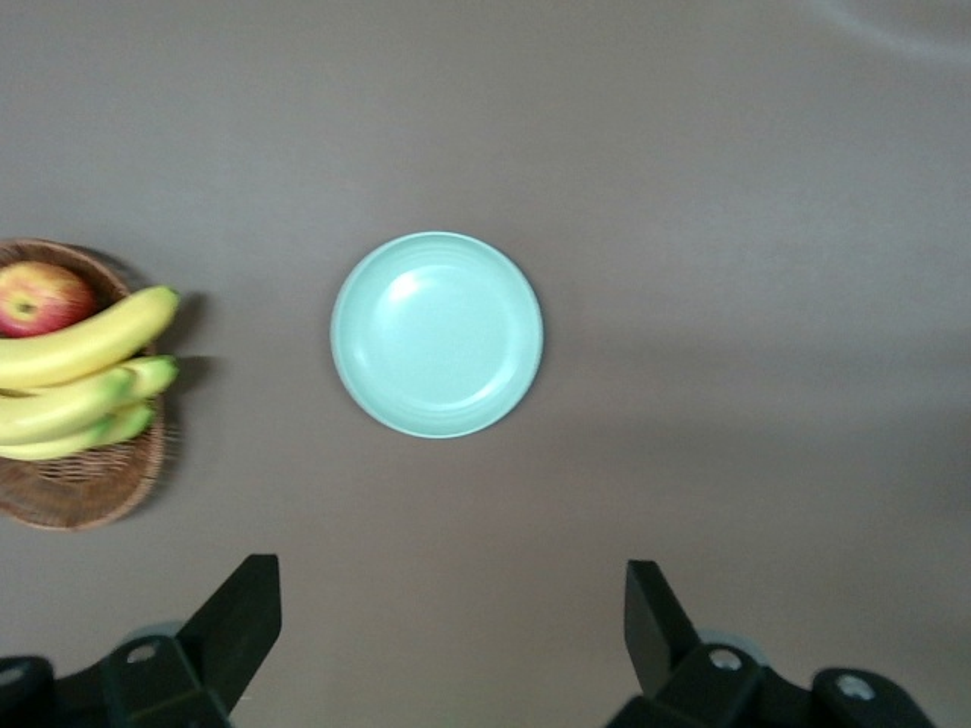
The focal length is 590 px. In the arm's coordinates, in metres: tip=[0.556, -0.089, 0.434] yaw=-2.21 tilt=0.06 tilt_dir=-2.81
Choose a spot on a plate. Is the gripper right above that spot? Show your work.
Plate: pixel (436, 325)
Where the gripper would land: (460, 381)
Gap right in the image ≈ -0.023 m
Gap up in the image ≈ 0.056 m
Image right, in the arm's axes = (cos(yaw), sin(yaw)) = (cos(-2.21), sin(-2.21)) = (-0.597, -0.803)
Image up, in the arm's axes = (-sin(yaw), cos(yaw)) = (0.803, -0.597)
Move = gap right × image right + gap up × image up = -0.023 × (-0.597, -0.803) + 0.056 × (0.803, -0.597) = (0.059, -0.015) m
Target = tip + move = (0.556, -0.089) + (0.059, -0.015) = (0.615, -0.104) m
Distance to move = √(0.059² + (-0.015)²) = 0.061 m
Lined up (within 0.02 m)? 0.061 ≥ 0.02, so no
